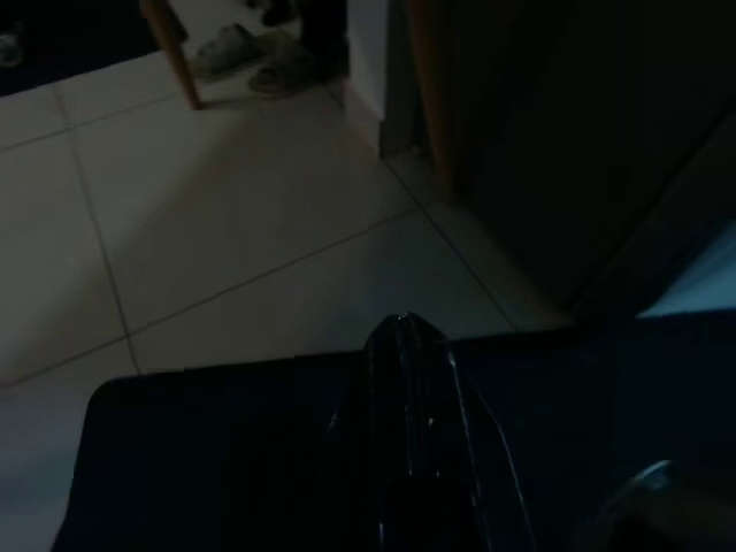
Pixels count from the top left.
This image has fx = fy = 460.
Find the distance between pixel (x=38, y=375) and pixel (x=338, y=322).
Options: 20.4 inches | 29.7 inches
20.4 inches
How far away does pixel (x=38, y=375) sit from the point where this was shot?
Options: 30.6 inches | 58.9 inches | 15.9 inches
30.6 inches
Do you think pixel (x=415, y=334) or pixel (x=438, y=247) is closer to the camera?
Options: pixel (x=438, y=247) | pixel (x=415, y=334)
pixel (x=415, y=334)
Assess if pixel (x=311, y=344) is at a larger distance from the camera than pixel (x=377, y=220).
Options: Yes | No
No
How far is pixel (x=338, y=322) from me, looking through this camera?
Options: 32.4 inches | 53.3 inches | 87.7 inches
32.4 inches
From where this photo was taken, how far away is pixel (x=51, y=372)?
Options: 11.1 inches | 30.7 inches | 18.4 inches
30.7 inches
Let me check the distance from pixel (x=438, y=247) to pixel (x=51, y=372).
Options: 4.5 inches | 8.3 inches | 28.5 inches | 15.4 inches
28.5 inches
